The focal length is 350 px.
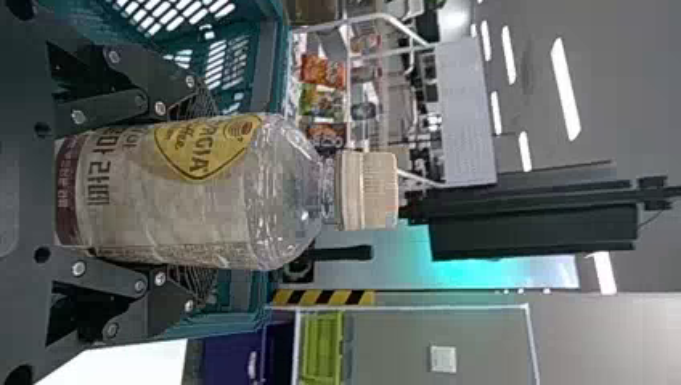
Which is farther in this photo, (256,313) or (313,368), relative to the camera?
(313,368)

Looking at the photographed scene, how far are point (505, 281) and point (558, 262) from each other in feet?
0.977

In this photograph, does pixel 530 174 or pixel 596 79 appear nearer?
pixel 530 174

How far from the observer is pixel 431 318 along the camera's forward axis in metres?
1.921

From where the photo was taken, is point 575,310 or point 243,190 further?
point 575,310

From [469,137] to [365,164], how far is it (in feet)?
4.685

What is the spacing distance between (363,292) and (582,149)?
2.975 meters

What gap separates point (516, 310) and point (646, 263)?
5.079ft

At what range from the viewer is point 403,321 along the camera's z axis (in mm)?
1958

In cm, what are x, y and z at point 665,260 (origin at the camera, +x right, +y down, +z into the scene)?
(217.0, 47.3, 234.7)

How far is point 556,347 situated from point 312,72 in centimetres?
179.3

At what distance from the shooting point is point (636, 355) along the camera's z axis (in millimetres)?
1604

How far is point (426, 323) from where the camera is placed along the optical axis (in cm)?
192.0

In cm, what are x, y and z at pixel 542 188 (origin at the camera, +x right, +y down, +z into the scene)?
(71.9, -0.9, 127.1)

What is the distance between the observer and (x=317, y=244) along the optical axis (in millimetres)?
2260

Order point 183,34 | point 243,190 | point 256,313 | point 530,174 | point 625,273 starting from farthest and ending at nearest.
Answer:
point 625,273 > point 530,174 > point 183,34 > point 256,313 > point 243,190

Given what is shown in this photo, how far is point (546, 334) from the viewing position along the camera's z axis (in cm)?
173.6

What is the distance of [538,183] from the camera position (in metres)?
1.306

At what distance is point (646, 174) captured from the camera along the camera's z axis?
2.610 metres

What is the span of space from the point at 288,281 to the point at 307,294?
0.183 meters

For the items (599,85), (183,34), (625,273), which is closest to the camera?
(183,34)

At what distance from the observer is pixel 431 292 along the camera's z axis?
1.979 metres

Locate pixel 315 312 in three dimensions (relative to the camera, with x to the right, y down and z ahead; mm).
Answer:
(-158, 635, 1825)
